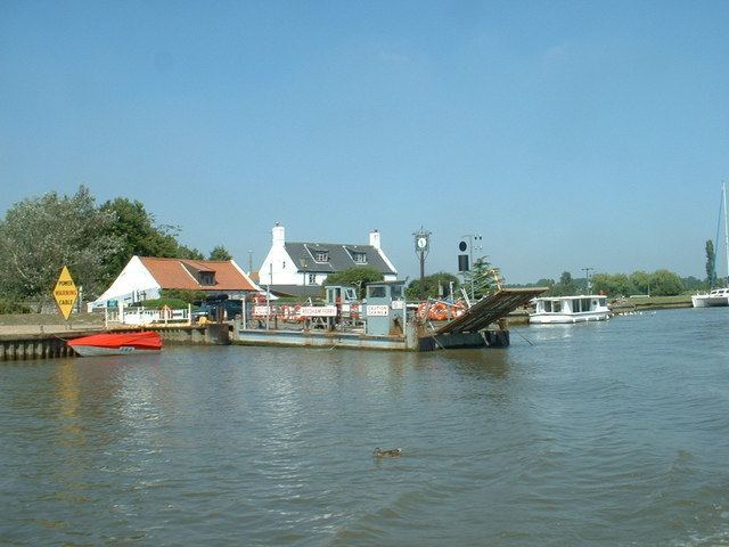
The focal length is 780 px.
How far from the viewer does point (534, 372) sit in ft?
81.6

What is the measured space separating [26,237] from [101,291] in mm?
9639

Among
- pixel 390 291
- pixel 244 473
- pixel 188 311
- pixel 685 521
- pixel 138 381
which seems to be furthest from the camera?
pixel 188 311

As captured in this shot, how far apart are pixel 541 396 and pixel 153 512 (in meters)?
11.6

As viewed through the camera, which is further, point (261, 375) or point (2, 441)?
point (261, 375)

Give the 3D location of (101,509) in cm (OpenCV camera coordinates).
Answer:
(-332, 299, 982)

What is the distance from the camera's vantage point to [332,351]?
3375cm

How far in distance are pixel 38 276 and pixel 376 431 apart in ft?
150

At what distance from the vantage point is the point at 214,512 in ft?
31.3

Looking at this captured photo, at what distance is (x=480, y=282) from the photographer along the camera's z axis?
67125 millimetres

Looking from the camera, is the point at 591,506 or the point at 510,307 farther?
the point at 510,307

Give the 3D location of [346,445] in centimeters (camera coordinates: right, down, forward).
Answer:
(-30, 291, 1318)

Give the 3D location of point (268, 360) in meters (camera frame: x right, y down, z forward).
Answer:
(-3.79, 3.44, 30.64)

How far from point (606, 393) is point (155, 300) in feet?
135

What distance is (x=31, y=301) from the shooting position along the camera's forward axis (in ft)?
179

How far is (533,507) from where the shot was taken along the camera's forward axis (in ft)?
31.1

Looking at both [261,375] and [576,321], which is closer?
[261,375]

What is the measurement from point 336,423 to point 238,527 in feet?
20.9

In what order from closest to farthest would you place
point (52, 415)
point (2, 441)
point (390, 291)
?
point (2, 441), point (52, 415), point (390, 291)

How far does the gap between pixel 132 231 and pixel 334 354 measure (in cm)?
4625

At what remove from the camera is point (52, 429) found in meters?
15.3

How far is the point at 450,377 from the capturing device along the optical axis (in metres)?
23.2

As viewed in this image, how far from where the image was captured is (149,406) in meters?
18.3
